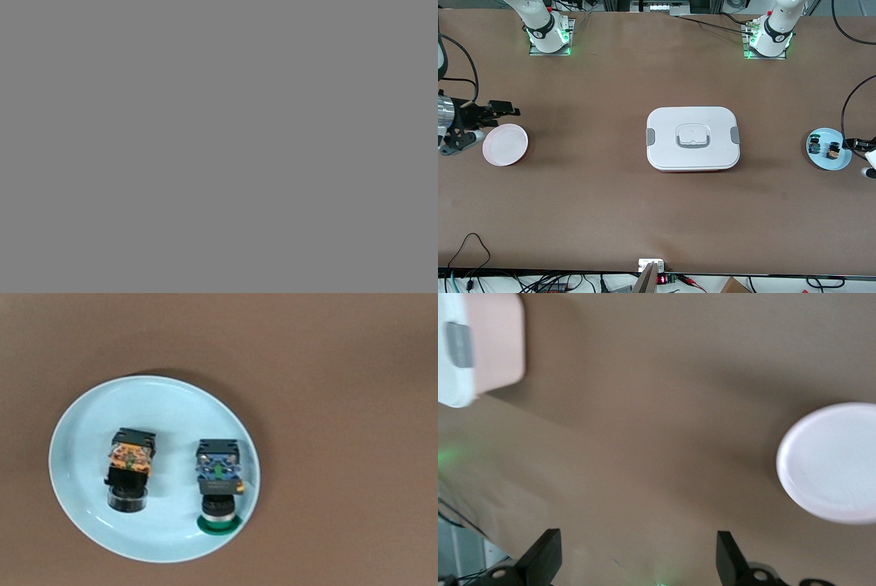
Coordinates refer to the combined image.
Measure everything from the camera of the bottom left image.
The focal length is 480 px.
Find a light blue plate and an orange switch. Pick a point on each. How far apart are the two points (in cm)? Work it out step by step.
Light blue plate: pixel (83, 491), depth ≈ 44.2 cm
Orange switch: pixel (132, 467), depth ≈ 39.5 cm
Difference across the image ≈ 5.7 cm
Depth difference = 44.2 - 39.5 = 4.7 cm
Total distance = sqrt(difference across the image^2 + depth difference^2) = sqrt(5.7^2 + 4.7^2) = 7.4 cm
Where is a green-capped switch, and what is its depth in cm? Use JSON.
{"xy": [220, 481], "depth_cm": 39.2}
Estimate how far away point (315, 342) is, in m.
0.369
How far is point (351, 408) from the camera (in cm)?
38.7
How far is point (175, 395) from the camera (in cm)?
39.5
